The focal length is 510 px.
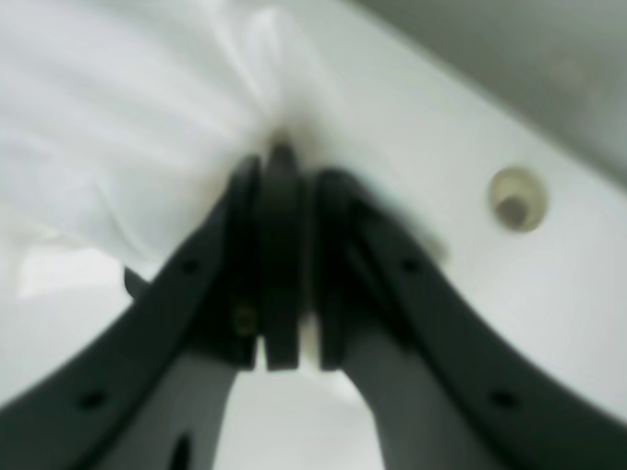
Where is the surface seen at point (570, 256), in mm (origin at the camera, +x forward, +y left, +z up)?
(528, -264, -21)

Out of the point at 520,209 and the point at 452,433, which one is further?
the point at 520,209

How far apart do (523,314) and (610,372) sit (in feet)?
0.36

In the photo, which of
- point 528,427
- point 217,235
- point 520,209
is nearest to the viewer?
point 528,427

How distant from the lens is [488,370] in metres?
0.06

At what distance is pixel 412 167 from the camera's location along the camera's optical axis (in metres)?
0.50

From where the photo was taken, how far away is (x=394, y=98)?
1.682ft

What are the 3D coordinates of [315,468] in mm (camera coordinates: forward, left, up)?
(433, -1, -196)

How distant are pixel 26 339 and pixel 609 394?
1.761 ft

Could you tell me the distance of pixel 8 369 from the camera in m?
0.40

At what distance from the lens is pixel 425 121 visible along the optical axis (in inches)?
20.33

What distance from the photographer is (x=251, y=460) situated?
424 mm

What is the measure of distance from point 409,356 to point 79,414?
0.139 feet

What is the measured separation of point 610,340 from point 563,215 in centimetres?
13.3

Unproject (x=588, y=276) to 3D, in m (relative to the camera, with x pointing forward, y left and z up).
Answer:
(0.529, -0.283, -0.042)

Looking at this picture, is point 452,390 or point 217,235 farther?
point 217,235

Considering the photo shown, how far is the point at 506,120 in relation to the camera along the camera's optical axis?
0.54 m

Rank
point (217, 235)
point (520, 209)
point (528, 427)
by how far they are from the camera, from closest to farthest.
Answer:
point (528, 427) → point (217, 235) → point (520, 209)

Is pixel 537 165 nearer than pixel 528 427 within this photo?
No

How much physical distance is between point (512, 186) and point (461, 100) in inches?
4.16

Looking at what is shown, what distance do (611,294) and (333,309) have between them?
52.6 cm

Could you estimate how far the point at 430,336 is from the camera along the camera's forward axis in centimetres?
6.9

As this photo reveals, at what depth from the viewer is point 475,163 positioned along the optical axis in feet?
1.71
